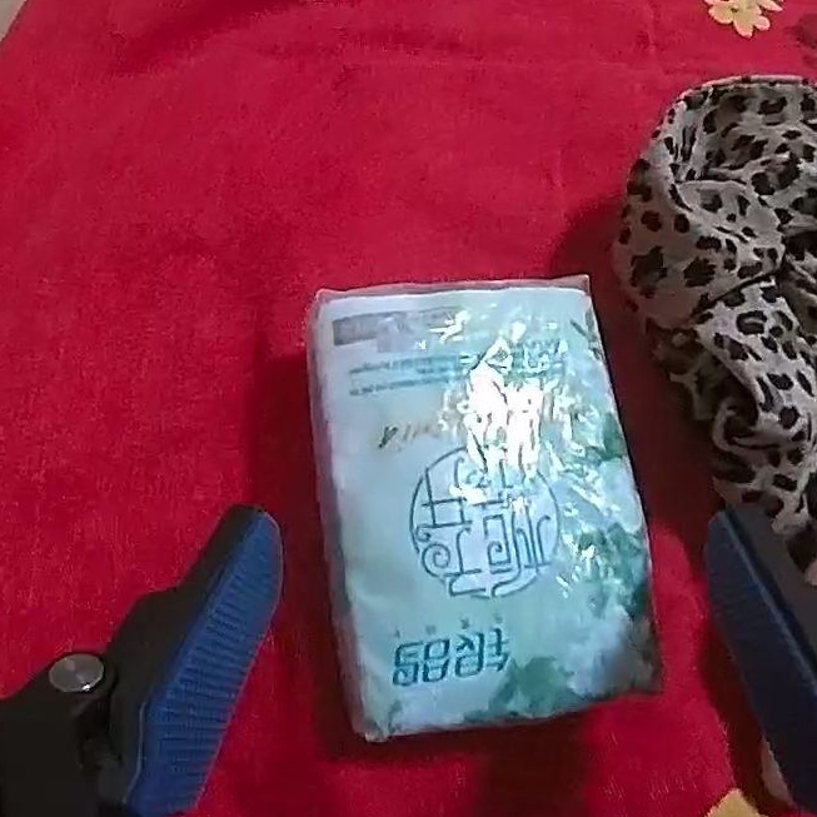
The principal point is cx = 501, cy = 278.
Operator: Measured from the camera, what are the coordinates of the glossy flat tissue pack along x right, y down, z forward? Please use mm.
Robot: (-2, 30, 118)
